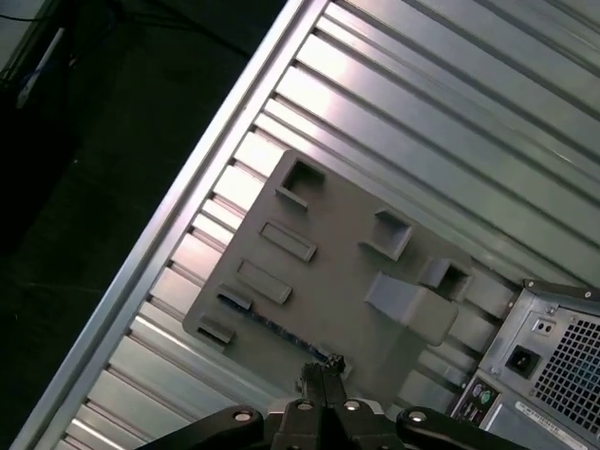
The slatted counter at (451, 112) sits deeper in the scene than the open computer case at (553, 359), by 77 mm.
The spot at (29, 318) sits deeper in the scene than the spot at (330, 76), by 745 mm.
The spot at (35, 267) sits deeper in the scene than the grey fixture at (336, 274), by 772 mm.
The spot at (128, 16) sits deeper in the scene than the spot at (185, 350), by 754 mm.
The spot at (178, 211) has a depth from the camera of 379 mm.
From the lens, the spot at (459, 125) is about 387 mm away.
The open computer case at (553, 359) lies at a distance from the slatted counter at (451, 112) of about 247 mm.
